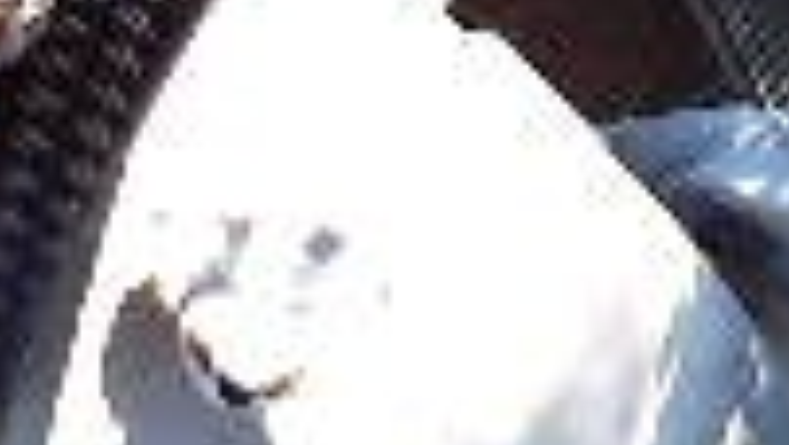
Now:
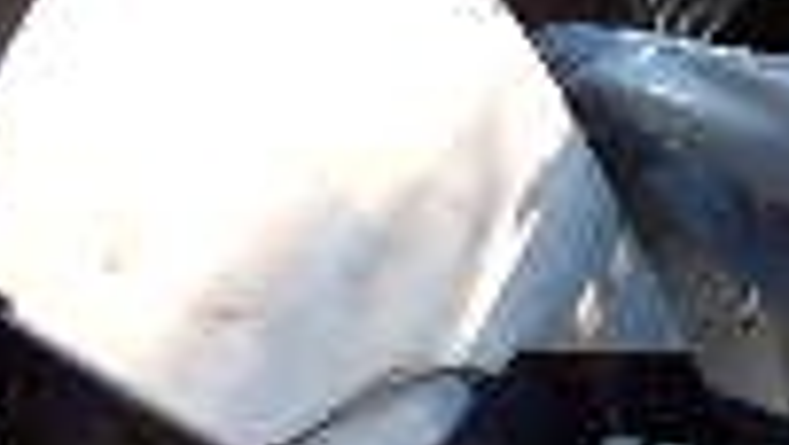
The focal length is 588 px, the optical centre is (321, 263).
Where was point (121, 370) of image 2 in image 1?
out of view
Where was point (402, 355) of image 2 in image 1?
out of view
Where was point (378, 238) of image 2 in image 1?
out of view
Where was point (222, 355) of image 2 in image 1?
out of view
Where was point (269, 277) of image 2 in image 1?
out of view
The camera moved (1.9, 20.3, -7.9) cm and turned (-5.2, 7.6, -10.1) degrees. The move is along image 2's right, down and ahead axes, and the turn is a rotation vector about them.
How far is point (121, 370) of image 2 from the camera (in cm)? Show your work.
Same point in image 1: out of view, so can't triangulate
Depth ≈ 56.8 cm
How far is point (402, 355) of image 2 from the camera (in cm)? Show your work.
Same point in image 1: out of view, so can't triangulate
Depth ≈ 70.8 cm
